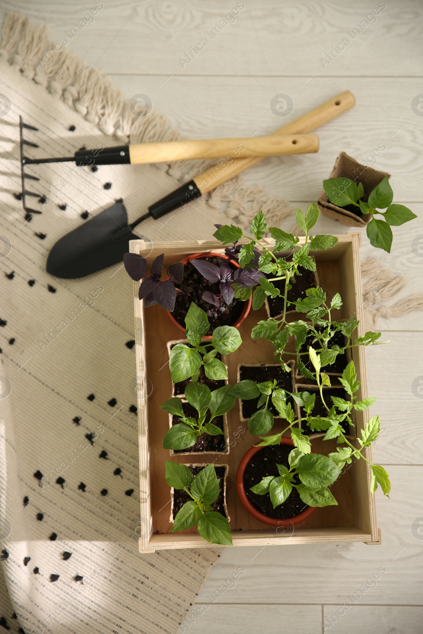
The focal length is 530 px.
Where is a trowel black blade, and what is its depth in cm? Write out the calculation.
Position in the image: (91, 245)
Edge pixels: (50, 273), (127, 220)
Span in pixels = sqrt((127 - 50)**2 + (273 - 220)**2) = 93 px
Actual span ~ 14.9 cm
Distance = focal length * actual span / span in pixels = 530 * 14.9 / 93 = 84.9 cm
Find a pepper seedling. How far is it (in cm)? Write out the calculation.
Position in the image: (372, 206)
Edge pixels: (328, 178), (397, 226)
Span in pixels = sqrt((397 - 328)**2 + (226 - 178)**2) = 84 px
Actual span ~ 10.6 cm
Distance = focal length * actual span / span in pixels = 530 * 10.6 / 84 = 66.9 cm
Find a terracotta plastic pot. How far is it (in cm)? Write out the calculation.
Position in the image: (248, 503)
Edge pixels: (243, 456), (285, 525)
Span in pixels = sqrt((285 - 243)**2 + (525 - 456)**2) = 81 px
Actual span ~ 10.7 cm
Distance = focal length * actual span / span in pixels = 530 * 10.7 / 81 = 70.0 cm
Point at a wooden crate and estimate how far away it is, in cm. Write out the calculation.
Position in the image: (241, 439)
Edge pixels: (215, 241), (253, 542)
Span in pixels = sqrt((253 - 215)**2 + (542 - 241)**2) = 303 px
Actual span ~ 42.6 cm
Distance = focal length * actual span / span in pixels = 530 * 42.6 / 303 = 74.5 cm
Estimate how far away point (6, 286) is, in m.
0.858
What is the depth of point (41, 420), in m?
0.837
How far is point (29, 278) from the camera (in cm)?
85.8
